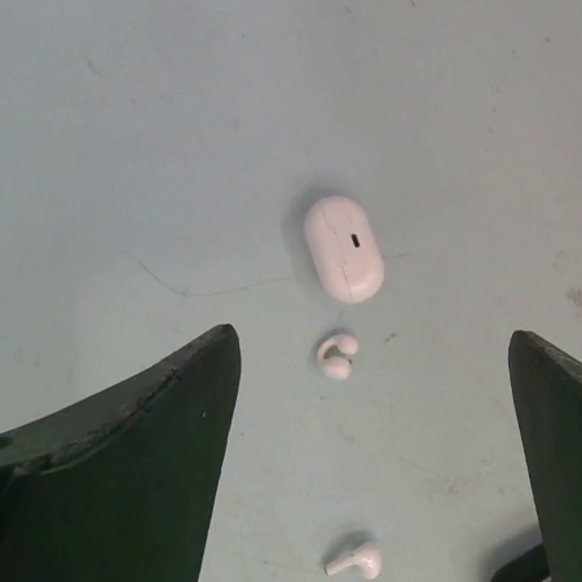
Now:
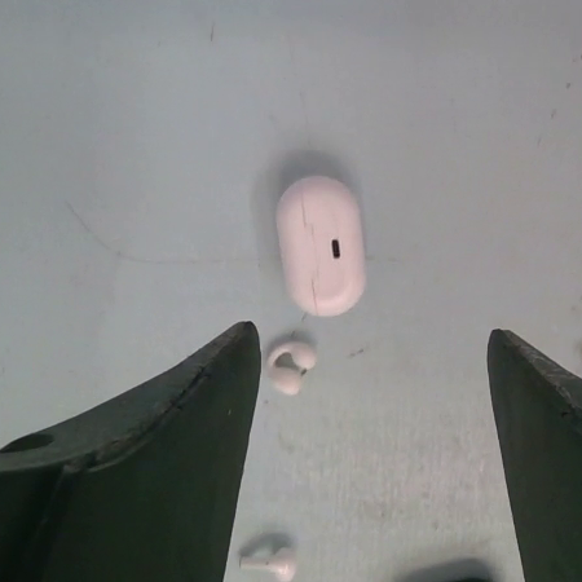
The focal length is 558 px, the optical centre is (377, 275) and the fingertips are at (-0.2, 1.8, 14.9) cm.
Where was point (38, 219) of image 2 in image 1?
[115, 279]
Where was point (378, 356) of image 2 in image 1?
[409, 335]
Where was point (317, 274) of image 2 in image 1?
[345, 261]
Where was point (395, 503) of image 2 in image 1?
[458, 476]
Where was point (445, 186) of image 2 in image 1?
[427, 191]
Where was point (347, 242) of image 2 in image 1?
[363, 235]
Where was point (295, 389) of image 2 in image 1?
[344, 377]
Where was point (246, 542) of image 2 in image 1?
[328, 547]
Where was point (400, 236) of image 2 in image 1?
[402, 234]
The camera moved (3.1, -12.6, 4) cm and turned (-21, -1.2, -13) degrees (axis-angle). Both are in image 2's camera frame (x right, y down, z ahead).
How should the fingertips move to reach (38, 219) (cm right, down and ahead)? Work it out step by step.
Same point in image 1: (115, 279)
Lens distortion: small
Without the rotation = (115, 279) rotated by (21, 1.2, 13) degrees = (137, 3)
Disparity in y = 3 − 219 = -216 px
Pixels from centre = 3 − 275 = -272 px
Depth = (focal length × move down − pixels from centre × move ahead) / disparity = (558 × (-12.6) − (-272) × 4) / (-216) = (-7030.8 − (-1088)) / (-216) = -5942.8 / (-216) = 27.5 cm
Right of the camera ≈ -16.9 cm
Down from the camera ≈ -2.8 cm
Offset = (right, down, depth) − fingertips = (-16.9, -2.8, 27.5) − (-0.2, 1.8, 14.9) = (-16.7, -4.6, 12.6) cm
Would the fingertips close on that exact spot? no
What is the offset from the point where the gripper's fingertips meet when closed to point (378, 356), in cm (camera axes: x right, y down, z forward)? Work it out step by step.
Same point in image 1: (409, 335)
Lens distortion: small
Without the rotation = (409, 335) rotated by (21, 1.2, 13) degrees = (431, 136)
Disparity in y = 136 − 356 = -220 px
Pixels from centre = 136 − 275 = -139 px
Depth = (focal length × move down − pixels from centre × move ahead) / disparity = (558 × (-12.6) − (-139) × 4) / (-220) = (-7030.8 − (-556)) / (-220) = -6474.8 / (-220) = 29.4 cm
Right of the camera = (x − centre x) × depth / focal length = (378 − 377) × 29.4 / 558 = 0.1 cm
Down from the camera = (y − centre y) × depth / focal length = (356 − 275) × 29.4 / 558 = 4.3 cm
Offset = (right, down, depth) − fingertips = (0.1, 4.3, 29.4) − (-0.2, 1.8, 14.9) = (0.3, 2.5, 14.5) cm
Would the fingertips close on that exact spot? no
